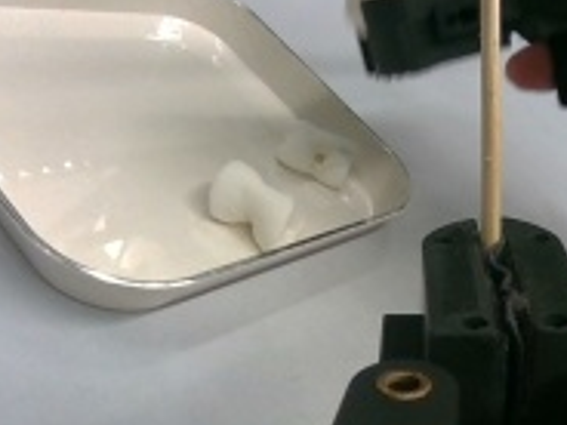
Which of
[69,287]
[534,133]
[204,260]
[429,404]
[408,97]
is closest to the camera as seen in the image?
[429,404]

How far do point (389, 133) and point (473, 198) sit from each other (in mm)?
52

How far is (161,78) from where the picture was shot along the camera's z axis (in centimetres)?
28.0

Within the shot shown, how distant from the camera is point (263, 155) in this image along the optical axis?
27.0 cm

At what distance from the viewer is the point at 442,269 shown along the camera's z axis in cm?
9.4

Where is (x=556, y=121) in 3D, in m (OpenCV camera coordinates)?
(0.191, -0.065, 0.447)

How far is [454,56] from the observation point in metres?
0.195

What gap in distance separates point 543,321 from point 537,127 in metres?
0.378

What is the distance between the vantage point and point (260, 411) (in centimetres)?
18.3

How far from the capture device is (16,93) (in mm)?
238

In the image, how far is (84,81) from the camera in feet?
0.850

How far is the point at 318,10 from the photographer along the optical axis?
1.321 feet

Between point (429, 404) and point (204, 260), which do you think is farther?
point (204, 260)

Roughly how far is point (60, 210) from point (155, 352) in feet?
0.174

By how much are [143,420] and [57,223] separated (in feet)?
0.216

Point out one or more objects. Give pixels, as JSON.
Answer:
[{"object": "thin wooden stick", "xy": [488, 56]}]

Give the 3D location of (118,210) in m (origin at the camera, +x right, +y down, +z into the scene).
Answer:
(-0.048, 0.000, 0.218)

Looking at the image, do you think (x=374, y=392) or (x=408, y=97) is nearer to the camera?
(x=374, y=392)
